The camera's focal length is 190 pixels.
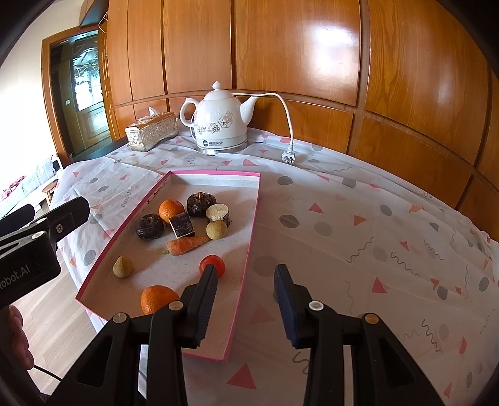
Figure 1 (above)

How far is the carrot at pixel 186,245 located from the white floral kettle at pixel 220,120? about 34.0 cm
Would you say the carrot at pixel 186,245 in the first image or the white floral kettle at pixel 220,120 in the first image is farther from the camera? the white floral kettle
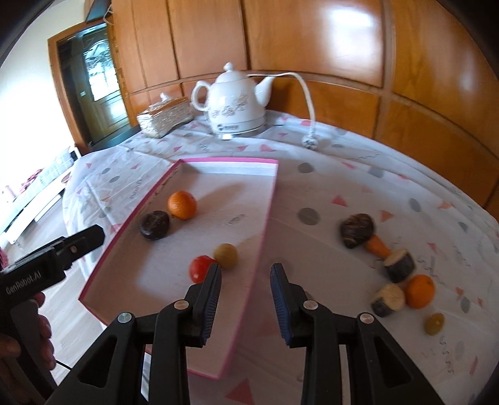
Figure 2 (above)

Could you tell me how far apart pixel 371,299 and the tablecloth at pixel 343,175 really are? about 21.5 cm
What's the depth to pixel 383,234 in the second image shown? about 21.6 cm
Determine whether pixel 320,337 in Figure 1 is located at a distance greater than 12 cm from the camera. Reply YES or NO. NO
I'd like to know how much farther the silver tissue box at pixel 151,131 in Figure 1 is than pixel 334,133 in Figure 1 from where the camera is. about 11.5 cm
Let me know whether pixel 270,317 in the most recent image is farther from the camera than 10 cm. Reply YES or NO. YES
